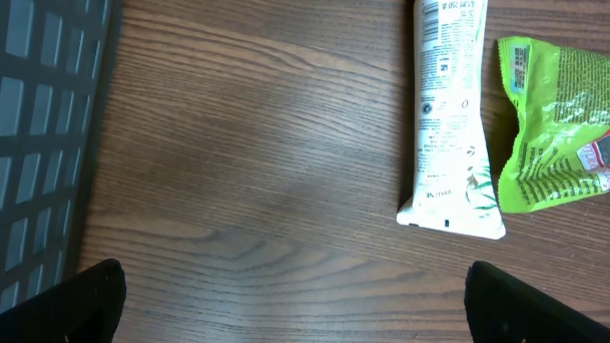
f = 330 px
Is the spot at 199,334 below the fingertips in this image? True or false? True.
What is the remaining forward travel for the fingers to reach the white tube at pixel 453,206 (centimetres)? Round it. Looks like 13 cm.
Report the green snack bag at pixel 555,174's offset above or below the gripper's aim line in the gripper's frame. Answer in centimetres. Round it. It's 5 cm down.
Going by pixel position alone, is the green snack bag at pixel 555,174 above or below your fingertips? The green snack bag at pixel 555,174 appears above the fingertips in the photo.
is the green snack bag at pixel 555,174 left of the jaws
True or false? false
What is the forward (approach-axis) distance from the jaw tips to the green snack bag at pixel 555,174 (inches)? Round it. I'd say 6 in.
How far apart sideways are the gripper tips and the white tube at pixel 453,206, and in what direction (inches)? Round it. 5 in to the right, approximately.
